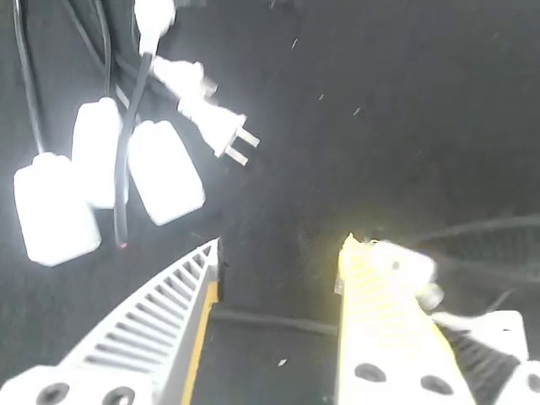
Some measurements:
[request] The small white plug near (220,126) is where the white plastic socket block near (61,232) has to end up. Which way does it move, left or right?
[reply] Right.
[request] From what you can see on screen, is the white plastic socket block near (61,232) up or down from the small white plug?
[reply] Down.
